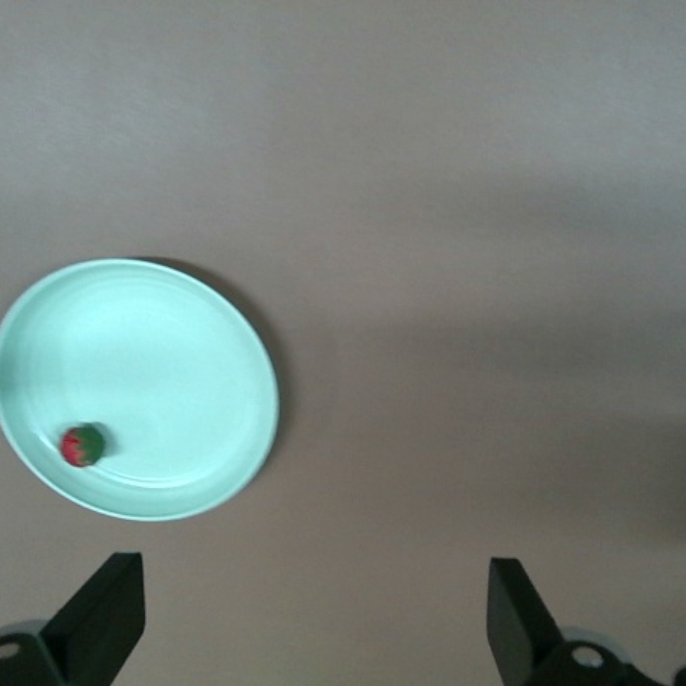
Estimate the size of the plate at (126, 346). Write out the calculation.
Physical size ≈ 20.1 cm
Edges: (1, 323), (266, 455)
Apparent size = √((266 - 1)² + (455 - 323)²) = 296 px
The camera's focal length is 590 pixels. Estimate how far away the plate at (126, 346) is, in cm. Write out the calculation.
Depth = focal length × physical size / apparent size = 590 × 20.1 / 296 = 40.1 cm
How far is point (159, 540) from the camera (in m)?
0.480
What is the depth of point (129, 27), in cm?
35.7
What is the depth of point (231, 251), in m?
0.404
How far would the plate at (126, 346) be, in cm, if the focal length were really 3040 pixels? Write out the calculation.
Depth = focal length × physical size / apparent size = 3040 × 20.1 / 296 = 206.4 cm
